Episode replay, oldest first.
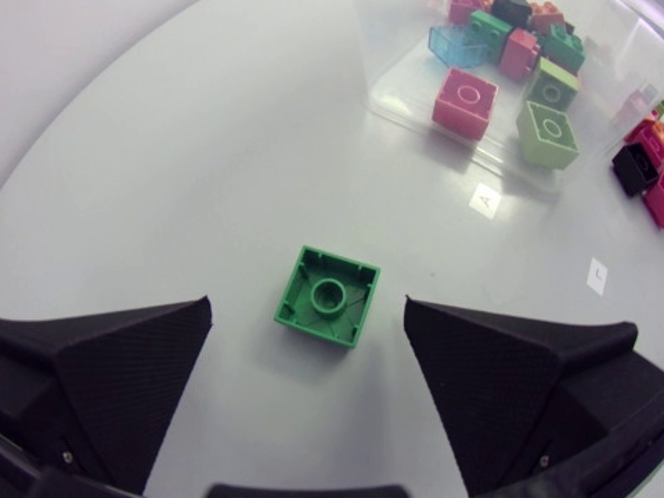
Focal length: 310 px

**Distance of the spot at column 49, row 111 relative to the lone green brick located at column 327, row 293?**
Around 351 mm, point to point.

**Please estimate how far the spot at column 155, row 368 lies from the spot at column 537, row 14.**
About 170 mm.

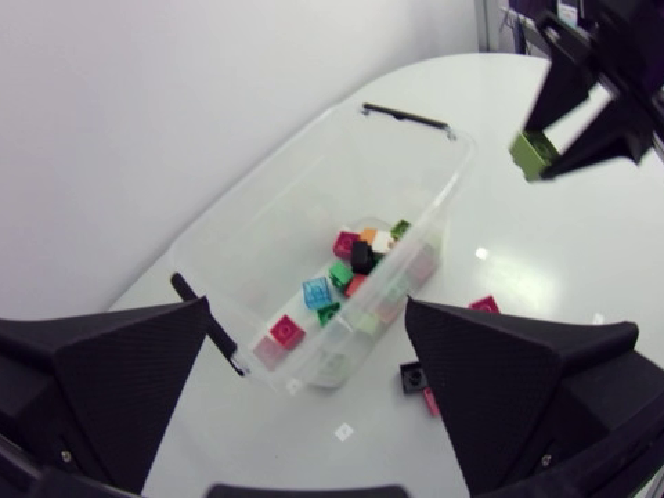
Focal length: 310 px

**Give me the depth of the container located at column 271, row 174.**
Around 329 mm.

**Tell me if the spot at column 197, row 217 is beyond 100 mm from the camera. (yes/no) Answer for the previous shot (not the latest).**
Yes.

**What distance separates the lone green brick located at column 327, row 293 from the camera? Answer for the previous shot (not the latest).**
About 122 mm from the camera.

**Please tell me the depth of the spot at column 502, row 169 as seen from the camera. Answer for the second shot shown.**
Somewhere near 460 mm.

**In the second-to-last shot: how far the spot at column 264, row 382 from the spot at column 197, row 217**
approx 92 mm

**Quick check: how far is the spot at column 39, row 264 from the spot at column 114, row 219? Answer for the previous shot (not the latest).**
80 mm or so.

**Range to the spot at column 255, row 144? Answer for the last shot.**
Approximately 611 mm.

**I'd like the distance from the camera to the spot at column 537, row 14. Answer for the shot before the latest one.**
I'd say 73 mm.

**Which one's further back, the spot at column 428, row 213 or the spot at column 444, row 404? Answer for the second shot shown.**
The more distant is the spot at column 428, row 213.

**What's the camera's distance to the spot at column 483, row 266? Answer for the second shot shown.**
The depth is 380 mm.

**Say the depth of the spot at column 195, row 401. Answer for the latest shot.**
Estimated at 363 mm.

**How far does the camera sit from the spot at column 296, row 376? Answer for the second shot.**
Close to 190 mm.

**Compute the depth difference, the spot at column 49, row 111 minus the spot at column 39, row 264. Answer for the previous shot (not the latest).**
by 58 mm

